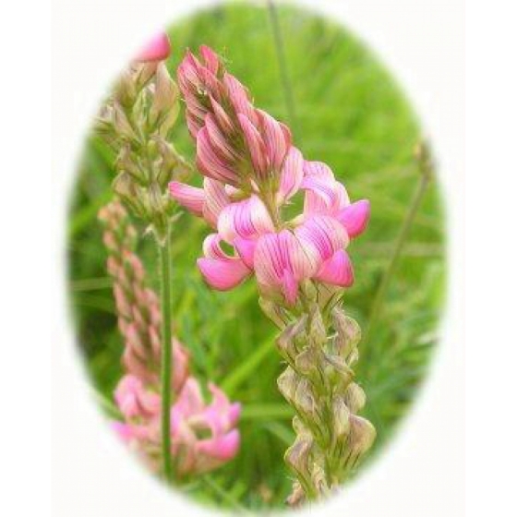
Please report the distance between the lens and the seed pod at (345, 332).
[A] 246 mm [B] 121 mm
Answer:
[A]
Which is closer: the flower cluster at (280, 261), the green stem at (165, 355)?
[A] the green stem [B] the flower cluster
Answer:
[B]
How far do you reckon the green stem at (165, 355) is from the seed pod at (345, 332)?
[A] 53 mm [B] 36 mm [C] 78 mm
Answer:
[A]
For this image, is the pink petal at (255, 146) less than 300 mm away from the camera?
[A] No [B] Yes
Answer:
[B]
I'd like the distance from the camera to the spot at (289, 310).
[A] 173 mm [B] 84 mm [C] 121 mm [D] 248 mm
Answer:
[D]
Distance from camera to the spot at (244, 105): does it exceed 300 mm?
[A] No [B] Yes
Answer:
[A]
